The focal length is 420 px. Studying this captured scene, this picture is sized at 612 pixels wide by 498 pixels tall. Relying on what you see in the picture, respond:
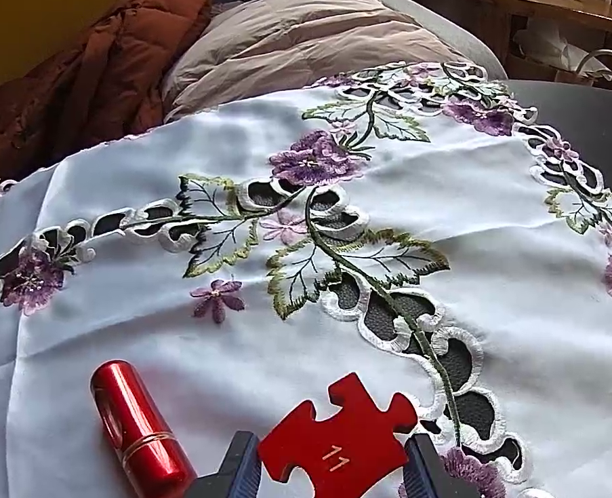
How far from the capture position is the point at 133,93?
19.28 inches

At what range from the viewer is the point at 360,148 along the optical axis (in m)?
0.287

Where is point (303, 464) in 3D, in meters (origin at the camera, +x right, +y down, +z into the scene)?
(-0.001, 0.058, 0.103)

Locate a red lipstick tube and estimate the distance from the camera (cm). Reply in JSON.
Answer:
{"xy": [140, 436], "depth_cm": 14.2}

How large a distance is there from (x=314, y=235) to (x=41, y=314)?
6.76 inches

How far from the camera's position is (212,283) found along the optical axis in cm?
21.6

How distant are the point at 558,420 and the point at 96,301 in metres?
0.247

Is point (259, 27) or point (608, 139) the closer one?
point (608, 139)

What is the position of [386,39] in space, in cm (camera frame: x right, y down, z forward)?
(8.5, -24.3, 42.7)

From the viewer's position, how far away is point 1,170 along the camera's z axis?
0.462m

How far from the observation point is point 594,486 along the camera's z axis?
0.401 ft

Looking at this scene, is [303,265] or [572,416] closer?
[572,416]

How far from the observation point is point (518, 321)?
183 mm

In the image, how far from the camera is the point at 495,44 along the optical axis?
703 mm

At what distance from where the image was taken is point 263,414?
165 millimetres

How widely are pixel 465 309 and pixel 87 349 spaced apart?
0.645ft

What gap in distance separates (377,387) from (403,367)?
0.051 feet

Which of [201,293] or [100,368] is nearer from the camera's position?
[100,368]

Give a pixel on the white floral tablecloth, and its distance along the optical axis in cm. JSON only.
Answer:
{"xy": [401, 184], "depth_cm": 25.6}
